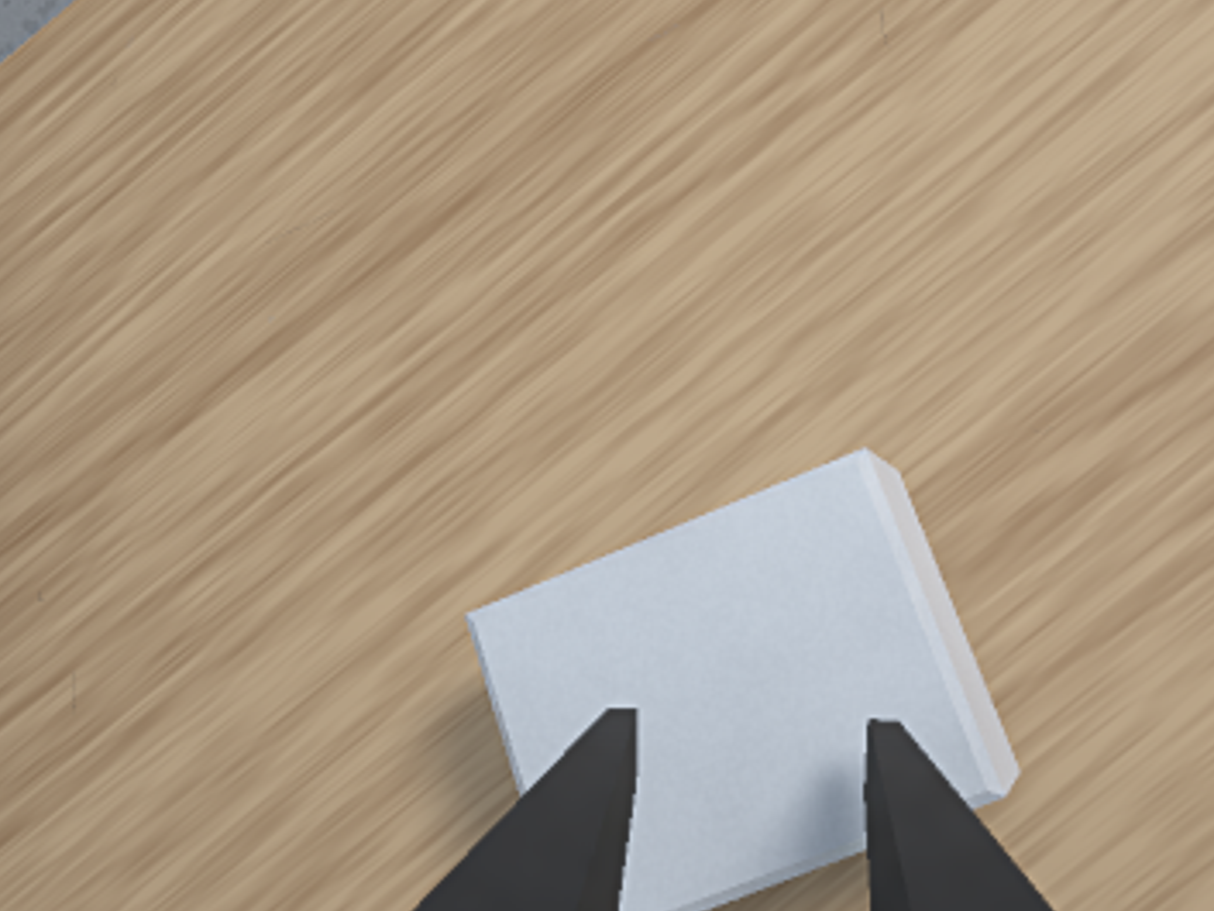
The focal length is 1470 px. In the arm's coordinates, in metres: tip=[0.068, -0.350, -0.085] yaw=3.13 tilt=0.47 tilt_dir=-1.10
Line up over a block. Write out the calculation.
Block: pixel (748, 682)
Going straight down, the gripper lands at: (775, 740)
Offset right in the image ≈ -0.003 m
Offset up in the image ≈ 0.006 m
Image right, in the arm's axes = (cos(yaw), sin(yaw)) = (cos(3.13), sin(3.13)) = (-1.000, 0.012)
Image up, in the arm's axes = (-sin(yaw), cos(yaw)) = (-0.012, -1.000)
Move = offset right × image right + offset up × image up = -0.003 × (-1.000, 0.012) + 0.006 × (-0.012, -1.000) = (0.003, -0.006) m
Target = tip + move = (0.068, -0.350) + (0.003, -0.006) = (0.071, -0.356) m
Length of the move = √(0.003² + (-0.006)²) = 0.007 m
Lined up to begin with (within 0.02 m)? 0.007 < 0.02, so yes
